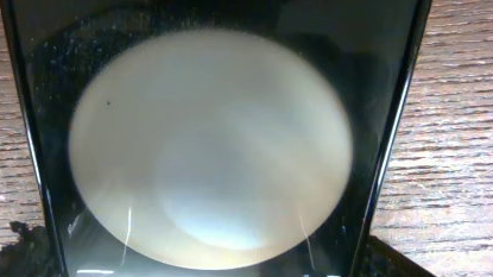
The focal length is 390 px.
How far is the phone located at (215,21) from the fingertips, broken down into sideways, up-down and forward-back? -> right: 1 mm, up: 58 mm, back: 7 mm
